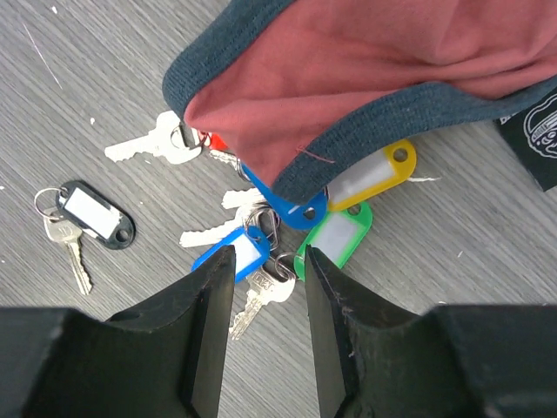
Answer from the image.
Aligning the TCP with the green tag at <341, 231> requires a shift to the right.
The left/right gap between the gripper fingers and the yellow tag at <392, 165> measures 0.05 metres to the right.
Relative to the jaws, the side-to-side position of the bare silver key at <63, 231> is 0.12 metres to the left.
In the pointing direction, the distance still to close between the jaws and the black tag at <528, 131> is 0.03 metres.
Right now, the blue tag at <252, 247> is 0.02 metres from the gripper tips.
